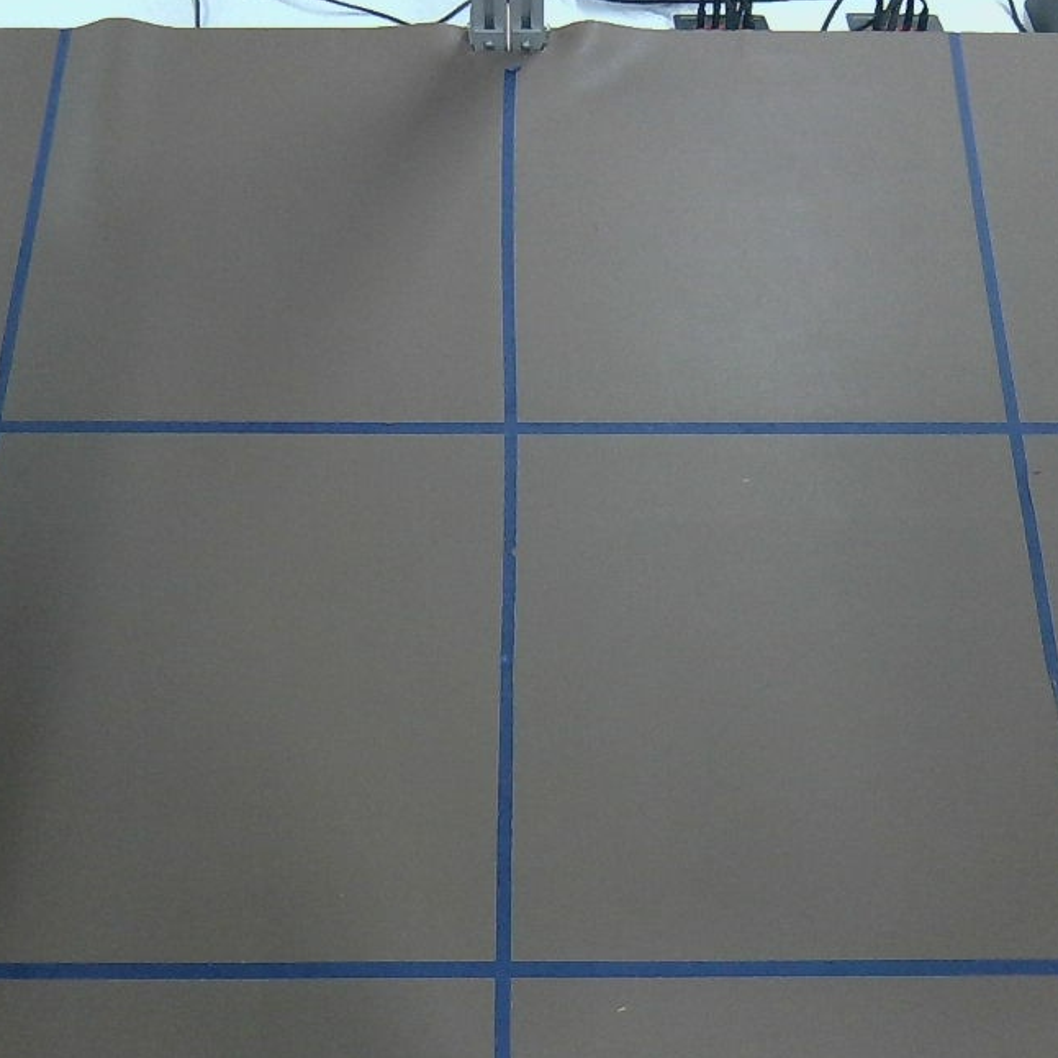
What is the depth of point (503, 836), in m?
0.790
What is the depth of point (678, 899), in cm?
77.5
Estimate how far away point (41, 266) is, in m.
0.942
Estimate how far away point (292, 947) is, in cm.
76.3
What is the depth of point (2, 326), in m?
0.930
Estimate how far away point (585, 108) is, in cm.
101.7
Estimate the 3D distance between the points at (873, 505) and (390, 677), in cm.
39.5
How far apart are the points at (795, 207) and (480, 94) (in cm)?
29.9
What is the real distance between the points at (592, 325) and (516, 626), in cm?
26.8
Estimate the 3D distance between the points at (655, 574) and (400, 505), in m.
0.204
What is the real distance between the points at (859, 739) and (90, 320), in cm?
69.2
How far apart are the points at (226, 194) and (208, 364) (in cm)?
16.7
